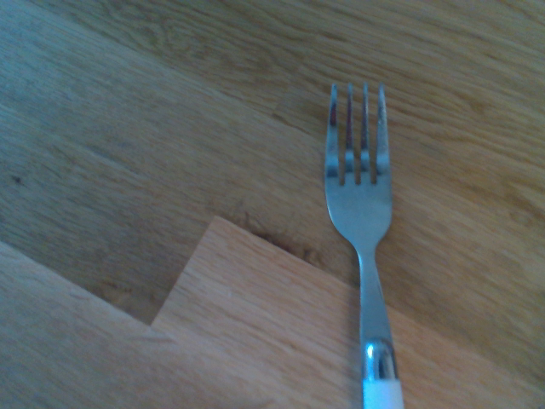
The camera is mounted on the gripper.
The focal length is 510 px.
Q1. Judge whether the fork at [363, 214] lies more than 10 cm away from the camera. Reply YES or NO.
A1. YES

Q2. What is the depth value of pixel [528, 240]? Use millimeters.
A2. Pixel [528, 240] sits about 203 mm away.

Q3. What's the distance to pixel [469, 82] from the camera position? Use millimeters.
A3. Close to 225 mm.

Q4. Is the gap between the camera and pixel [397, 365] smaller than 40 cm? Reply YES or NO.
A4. YES

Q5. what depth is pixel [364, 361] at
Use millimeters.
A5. Close to 183 mm.

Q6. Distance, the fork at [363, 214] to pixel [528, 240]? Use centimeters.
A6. ~6.5 cm

